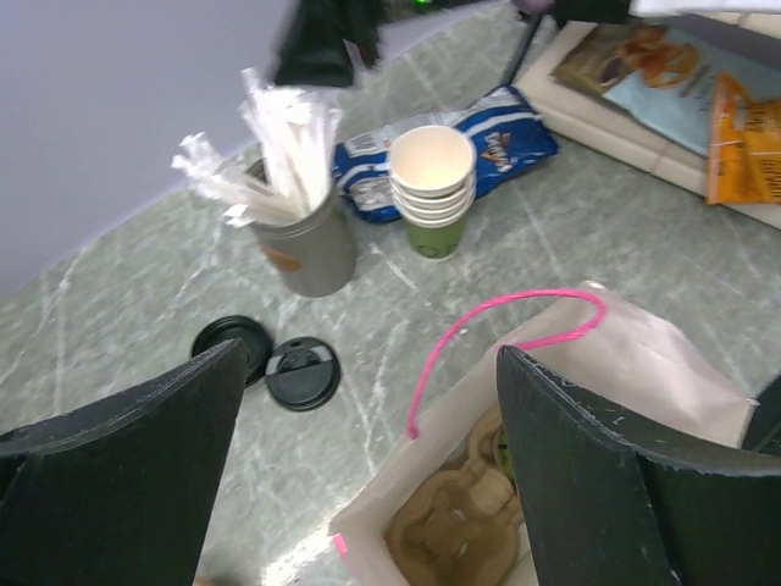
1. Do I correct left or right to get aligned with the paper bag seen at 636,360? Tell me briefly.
That's right.
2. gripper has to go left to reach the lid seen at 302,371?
Yes
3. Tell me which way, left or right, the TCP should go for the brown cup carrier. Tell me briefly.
That's right.
